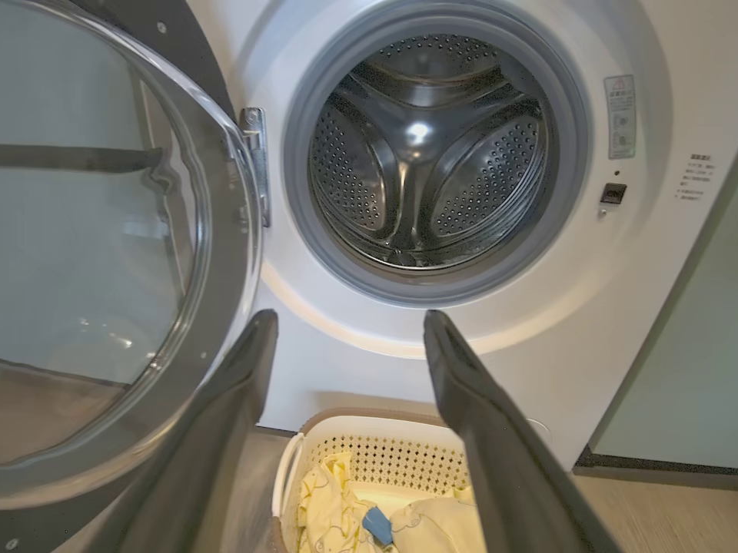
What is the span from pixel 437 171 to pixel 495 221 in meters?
0.094

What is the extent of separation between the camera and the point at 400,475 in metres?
0.578

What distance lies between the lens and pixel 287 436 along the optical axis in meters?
0.669

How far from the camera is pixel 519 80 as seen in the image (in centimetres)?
36.0

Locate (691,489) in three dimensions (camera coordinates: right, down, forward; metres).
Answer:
(0.544, 0.360, 0.640)

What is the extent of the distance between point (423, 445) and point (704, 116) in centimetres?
50.4

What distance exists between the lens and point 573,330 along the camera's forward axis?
477 mm

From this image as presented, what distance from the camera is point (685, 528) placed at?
58.1cm

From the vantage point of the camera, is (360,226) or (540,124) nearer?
(540,124)

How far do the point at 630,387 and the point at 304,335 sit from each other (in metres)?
0.445

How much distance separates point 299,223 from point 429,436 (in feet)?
1.160

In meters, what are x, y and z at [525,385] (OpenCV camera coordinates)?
(0.214, 0.150, 0.531)

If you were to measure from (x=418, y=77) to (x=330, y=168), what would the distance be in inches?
5.20

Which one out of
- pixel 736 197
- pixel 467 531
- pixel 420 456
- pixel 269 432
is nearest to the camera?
pixel 736 197

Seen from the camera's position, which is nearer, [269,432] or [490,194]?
[490,194]

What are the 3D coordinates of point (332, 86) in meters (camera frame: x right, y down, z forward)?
(-0.038, -0.197, 0.384)

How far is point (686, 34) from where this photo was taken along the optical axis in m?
0.314

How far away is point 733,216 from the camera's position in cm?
38.8

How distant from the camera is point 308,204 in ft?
1.458

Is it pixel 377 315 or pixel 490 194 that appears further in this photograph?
pixel 377 315

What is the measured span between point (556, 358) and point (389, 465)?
28.8 centimetres

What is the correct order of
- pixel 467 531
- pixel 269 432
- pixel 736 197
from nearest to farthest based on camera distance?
pixel 736 197 → pixel 467 531 → pixel 269 432

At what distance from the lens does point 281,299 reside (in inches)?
20.09
